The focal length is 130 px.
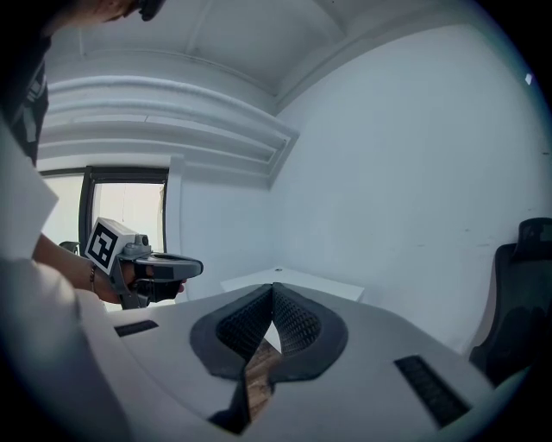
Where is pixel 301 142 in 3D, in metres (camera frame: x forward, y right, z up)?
(1.111, 0.239, 0.705)

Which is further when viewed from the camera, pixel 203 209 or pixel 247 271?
pixel 247 271

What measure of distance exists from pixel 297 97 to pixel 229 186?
48.04 inches

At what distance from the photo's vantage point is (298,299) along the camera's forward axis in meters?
0.075

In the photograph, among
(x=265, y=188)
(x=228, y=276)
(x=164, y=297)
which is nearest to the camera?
(x=164, y=297)

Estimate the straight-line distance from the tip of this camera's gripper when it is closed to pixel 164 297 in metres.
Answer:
0.228

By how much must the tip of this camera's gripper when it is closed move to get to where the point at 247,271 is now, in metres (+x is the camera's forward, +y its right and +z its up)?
(1.150, -0.287, -0.492)

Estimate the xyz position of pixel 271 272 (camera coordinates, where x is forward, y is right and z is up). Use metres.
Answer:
(1.108, -0.042, -0.483)

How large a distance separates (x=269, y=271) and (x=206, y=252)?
585mm

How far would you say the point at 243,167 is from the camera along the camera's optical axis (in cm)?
134.2

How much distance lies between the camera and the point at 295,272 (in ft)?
3.480

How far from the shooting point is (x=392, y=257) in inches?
22.58

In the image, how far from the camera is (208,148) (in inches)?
43.37

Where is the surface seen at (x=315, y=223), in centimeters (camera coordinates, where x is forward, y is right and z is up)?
(101.3, 31.4, -4.0)

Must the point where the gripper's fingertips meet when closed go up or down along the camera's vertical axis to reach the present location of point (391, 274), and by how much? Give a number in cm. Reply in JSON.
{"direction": "down", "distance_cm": 27.2}

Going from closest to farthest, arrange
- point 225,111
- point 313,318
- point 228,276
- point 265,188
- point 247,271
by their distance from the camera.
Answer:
1. point 313,318
2. point 225,111
3. point 228,276
4. point 247,271
5. point 265,188

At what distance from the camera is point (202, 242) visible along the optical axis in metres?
1.021

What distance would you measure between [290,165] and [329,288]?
111.3cm

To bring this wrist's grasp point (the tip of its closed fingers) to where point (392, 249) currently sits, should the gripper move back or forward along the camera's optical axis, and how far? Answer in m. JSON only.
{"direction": "forward", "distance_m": 0.467}

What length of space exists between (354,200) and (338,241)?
0.296m

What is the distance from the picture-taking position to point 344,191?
32.07 inches

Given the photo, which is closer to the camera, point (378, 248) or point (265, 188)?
point (378, 248)

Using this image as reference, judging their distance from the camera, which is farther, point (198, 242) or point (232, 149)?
point (232, 149)

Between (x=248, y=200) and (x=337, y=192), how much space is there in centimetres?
87.4

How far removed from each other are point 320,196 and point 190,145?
1246 mm

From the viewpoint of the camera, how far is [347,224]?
2.639 feet

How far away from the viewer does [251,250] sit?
131.5cm
